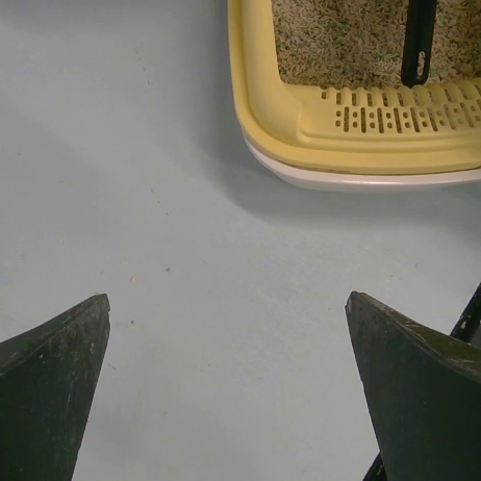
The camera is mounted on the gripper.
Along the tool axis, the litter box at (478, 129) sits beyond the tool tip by 0.177 m.
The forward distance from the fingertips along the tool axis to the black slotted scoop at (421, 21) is 0.248 m.
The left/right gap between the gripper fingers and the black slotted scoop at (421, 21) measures 0.145 m right.
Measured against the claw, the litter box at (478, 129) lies right.
